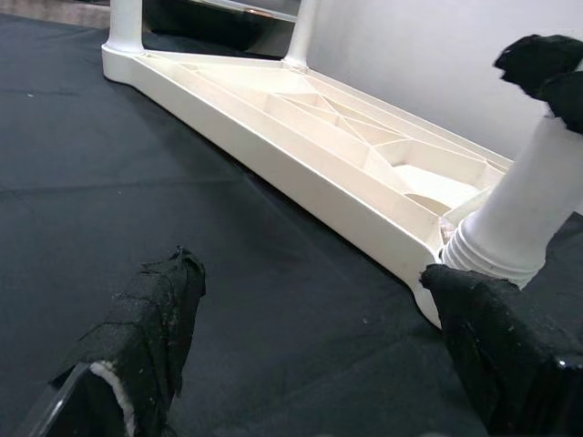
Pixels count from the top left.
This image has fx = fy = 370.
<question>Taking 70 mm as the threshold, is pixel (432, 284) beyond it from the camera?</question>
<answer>Yes.</answer>
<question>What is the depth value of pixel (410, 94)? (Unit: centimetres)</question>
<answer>I'd estimate 73.7 cm.</answer>
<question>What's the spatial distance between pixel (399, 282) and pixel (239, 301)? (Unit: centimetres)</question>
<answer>It's about 12.8 cm.</answer>
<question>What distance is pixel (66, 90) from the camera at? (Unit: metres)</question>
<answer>Somewhere near 0.437 m.</answer>
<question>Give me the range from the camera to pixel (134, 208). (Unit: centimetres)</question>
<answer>Pixel (134, 208) sits about 28.0 cm away.</answer>
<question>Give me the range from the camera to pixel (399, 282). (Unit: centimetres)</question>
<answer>Somewhere near 28.2 cm.</answer>
